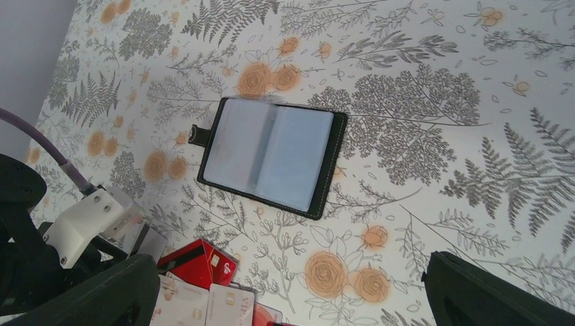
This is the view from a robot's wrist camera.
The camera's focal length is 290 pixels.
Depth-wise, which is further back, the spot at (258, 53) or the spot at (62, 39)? The spot at (62, 39) is further.
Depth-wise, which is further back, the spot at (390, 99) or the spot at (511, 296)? The spot at (390, 99) is further.
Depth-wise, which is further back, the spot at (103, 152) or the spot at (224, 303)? The spot at (103, 152) is further.
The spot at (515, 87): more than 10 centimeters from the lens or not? yep
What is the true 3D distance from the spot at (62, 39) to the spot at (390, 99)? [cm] Around 67.0 centimeters.
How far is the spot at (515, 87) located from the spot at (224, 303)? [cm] 32.1 centimeters or so.
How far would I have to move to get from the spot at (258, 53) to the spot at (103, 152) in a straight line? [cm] Just about 28.4 centimeters.
